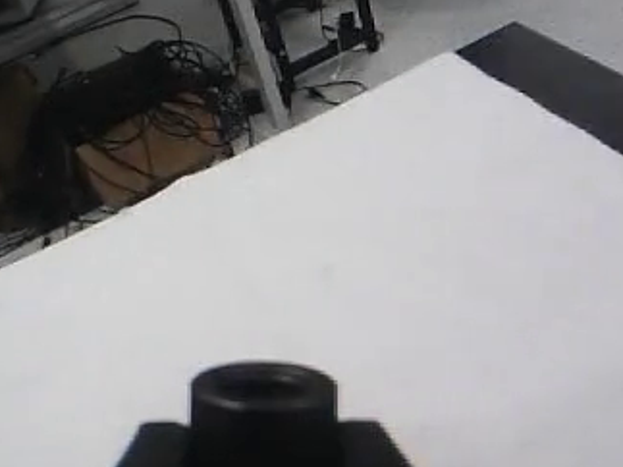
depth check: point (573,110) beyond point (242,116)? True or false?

False.

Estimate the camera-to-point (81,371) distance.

The depth is 690 mm.

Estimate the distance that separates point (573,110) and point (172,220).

It's about 345 mm.

